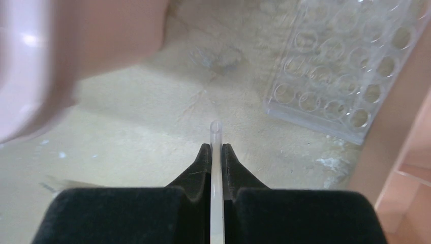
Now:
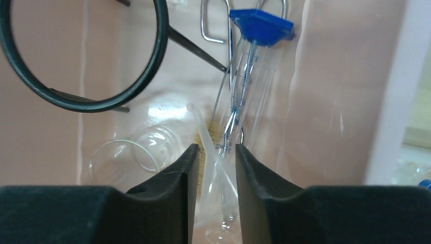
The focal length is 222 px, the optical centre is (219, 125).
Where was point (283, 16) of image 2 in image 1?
out of view
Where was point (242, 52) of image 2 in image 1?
out of view
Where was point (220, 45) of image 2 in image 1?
out of view
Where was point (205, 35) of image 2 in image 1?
out of view
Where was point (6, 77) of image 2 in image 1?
out of view
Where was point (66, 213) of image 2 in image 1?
on the gripper
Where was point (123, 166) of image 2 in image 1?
out of view
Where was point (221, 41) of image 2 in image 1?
out of view
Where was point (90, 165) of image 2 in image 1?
out of view
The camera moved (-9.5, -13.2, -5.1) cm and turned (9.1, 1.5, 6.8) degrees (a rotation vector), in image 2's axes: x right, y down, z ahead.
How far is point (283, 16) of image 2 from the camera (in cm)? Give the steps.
In image 1: out of view, so can't triangulate
Depth by eye ≈ 20.6 cm
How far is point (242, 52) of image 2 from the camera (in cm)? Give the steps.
In image 1: out of view, so can't triangulate
Depth by eye ≈ 21.4 cm
